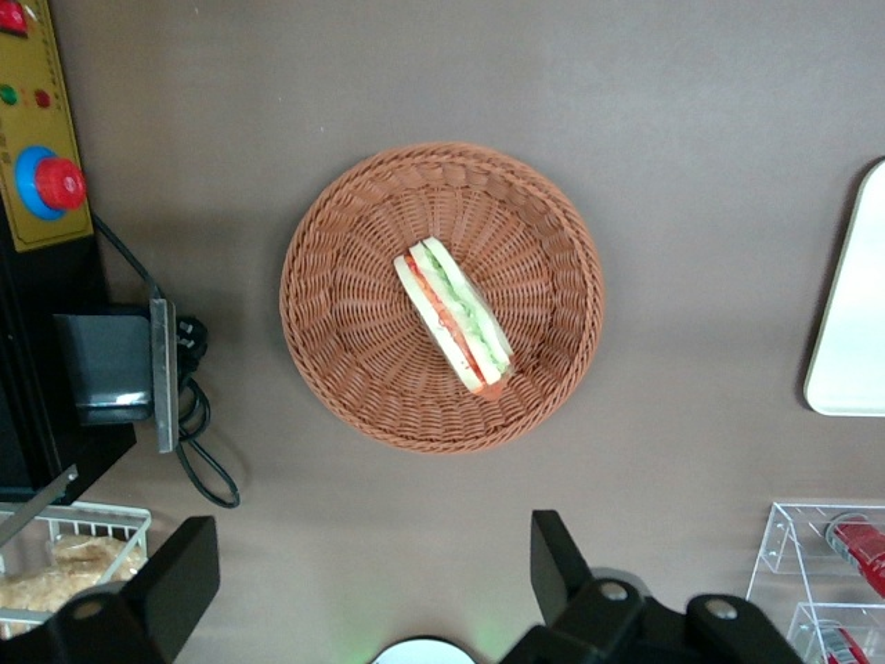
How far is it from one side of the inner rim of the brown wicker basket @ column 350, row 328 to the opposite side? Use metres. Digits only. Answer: 0.28
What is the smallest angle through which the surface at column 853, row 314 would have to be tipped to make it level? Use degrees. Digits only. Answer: 1
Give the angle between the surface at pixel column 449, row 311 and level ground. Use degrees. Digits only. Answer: 44
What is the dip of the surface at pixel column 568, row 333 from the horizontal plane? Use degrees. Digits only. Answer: 62
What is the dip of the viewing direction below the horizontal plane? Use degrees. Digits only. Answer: 71
